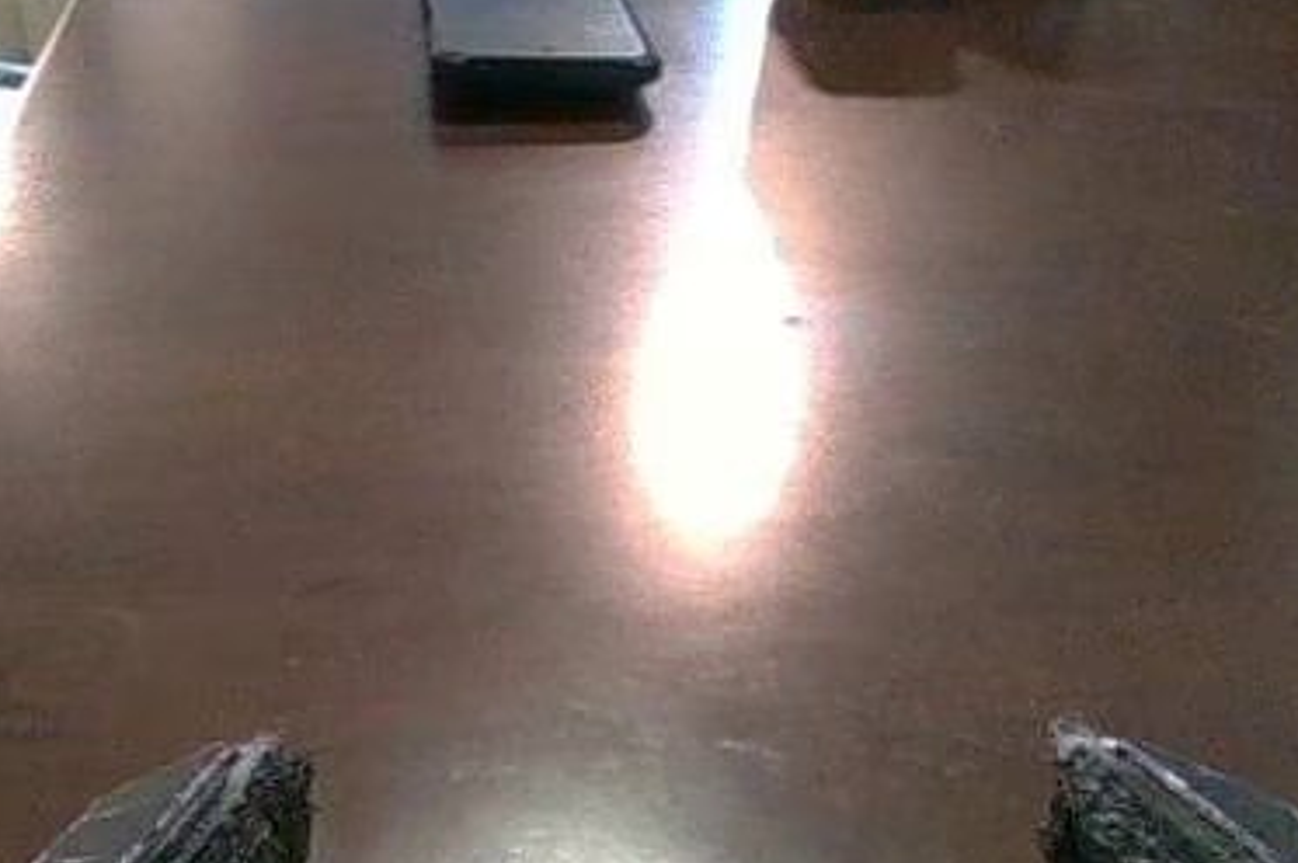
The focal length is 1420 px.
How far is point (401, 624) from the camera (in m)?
0.254
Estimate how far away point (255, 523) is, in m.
0.276
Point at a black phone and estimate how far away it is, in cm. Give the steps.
Position in the image: (527, 19)
Opposite edges: (426, 19), (635, 19)
Size in the image = 635 − 426 = 209 px
Physical size ≈ 7.0 cm
Depth = focal length × physical size ÷ size in the image = 1420 × 7.0 ÷ 209 = 47.6 cm
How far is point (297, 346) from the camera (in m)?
0.332
